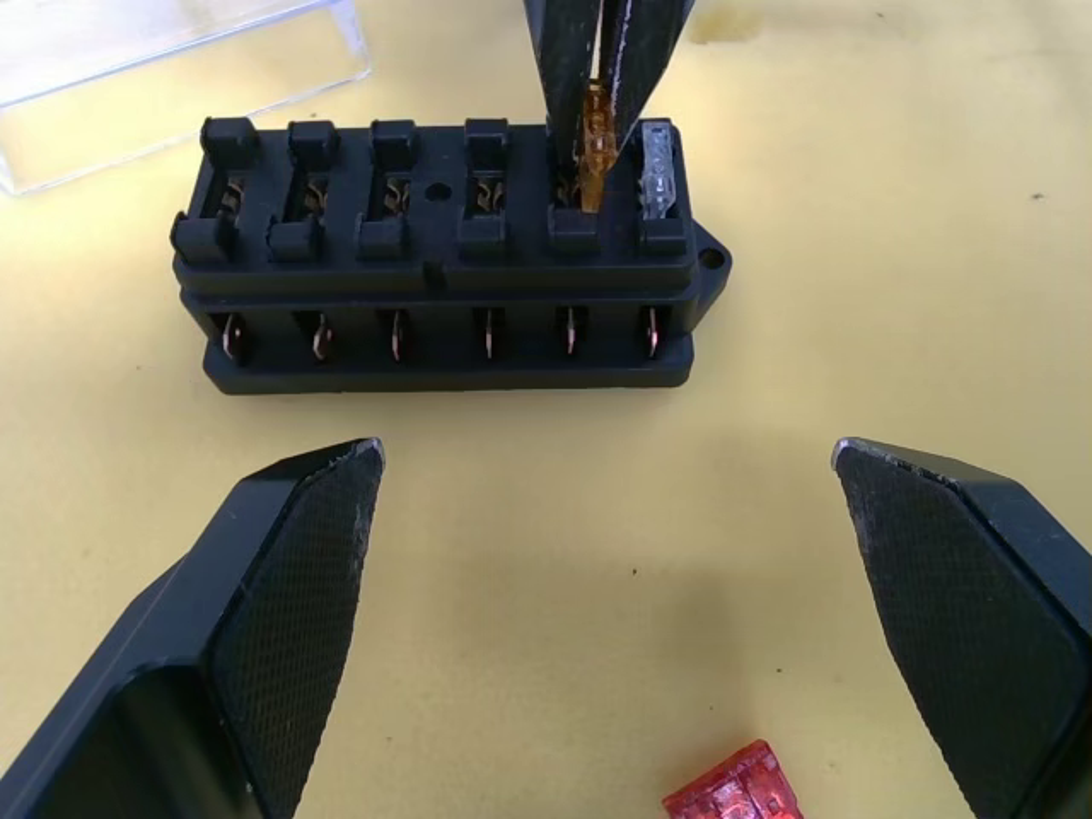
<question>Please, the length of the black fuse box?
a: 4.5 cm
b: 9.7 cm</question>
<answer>b</answer>
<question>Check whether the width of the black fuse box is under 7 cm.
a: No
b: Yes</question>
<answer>b</answer>
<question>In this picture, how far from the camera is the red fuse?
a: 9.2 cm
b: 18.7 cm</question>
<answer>a</answer>
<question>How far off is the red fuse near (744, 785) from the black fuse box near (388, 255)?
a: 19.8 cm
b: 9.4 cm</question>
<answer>b</answer>
